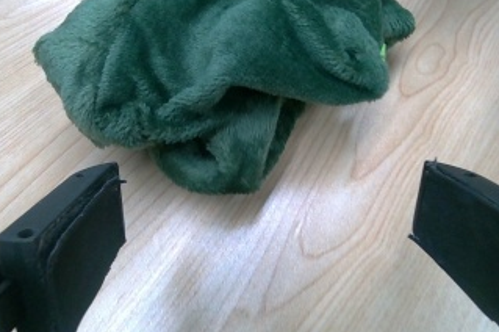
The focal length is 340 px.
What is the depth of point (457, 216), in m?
0.079
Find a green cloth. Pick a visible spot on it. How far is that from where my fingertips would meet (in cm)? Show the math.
Where the fingertips would meet: at (260, 180), depth ≈ 11.4 cm
Green cloth: at (191, 57), depth ≈ 13.5 cm
Ahead = object depth − fingertip depth = 13.5 − 11.4 = 2.1 cm
Right of the fingertips ≈ -2.6 cm
Down from the fingertips ≈ -4.8 cm
Straight-line distance = √(ahead² + right² + down²) = √(2.1² + (-2.6)² + (-4.8)²) = 5.8 cm
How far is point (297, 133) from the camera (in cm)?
16.7
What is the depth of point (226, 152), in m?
0.129
